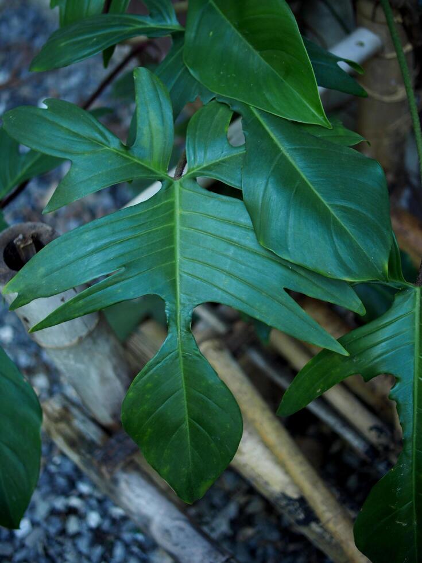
[request] Does the large green leaf at (315, 198) measure less than 5.4 cm from side to side? Write 1 for yes and 0 for no.
[reply] 0
[request] Need the large green leaf at (315, 198)'s length. Use cm. A rough figure will do. Reply in plain English.
[reply] I'd guess 20 cm.
[request] distance from camera to the white pvc pipe at (345, 50) (cm)? A rough figure will do. Reply in plain English.
[reply] It's about 117 cm away.
